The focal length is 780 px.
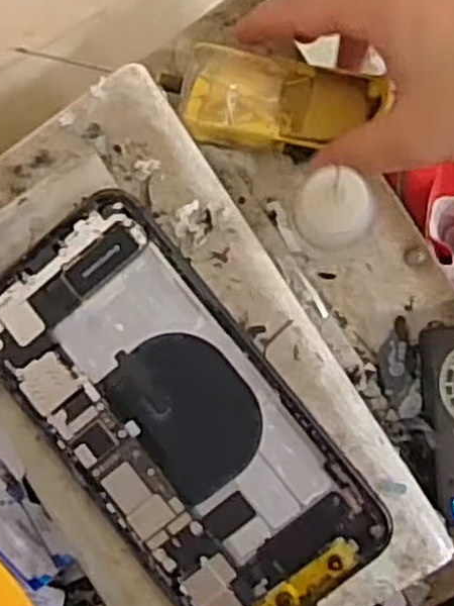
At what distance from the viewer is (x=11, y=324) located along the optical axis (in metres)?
0.27

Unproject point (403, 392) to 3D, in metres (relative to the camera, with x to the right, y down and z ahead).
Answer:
(0.085, 0.043, 0.380)

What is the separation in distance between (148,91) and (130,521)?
17.3 centimetres

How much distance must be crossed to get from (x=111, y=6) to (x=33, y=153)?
0.566 feet

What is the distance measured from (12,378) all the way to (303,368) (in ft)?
0.38

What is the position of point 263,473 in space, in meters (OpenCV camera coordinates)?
(0.012, 0.057, 0.258)

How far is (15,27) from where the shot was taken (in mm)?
429

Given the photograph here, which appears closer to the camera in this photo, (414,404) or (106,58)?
(414,404)

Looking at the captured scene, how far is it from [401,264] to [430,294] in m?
0.02

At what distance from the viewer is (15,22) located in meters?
0.42

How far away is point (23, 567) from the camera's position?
369 mm

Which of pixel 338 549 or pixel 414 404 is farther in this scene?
pixel 414 404

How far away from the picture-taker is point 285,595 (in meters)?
0.25

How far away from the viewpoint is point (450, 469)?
349 mm

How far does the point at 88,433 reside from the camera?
261 millimetres

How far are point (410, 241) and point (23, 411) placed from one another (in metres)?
0.21

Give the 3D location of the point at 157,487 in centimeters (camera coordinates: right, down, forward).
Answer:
(-2.3, 6.2, 25.7)

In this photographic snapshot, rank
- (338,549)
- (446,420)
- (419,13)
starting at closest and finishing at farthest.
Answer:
(338,549), (419,13), (446,420)

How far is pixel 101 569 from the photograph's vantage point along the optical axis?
26.5 centimetres

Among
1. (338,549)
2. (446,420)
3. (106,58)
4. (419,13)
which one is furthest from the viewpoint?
(106,58)

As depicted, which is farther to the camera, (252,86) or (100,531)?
(252,86)

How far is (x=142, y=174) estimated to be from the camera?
0.32 metres

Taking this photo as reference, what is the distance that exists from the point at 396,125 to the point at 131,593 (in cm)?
20.5
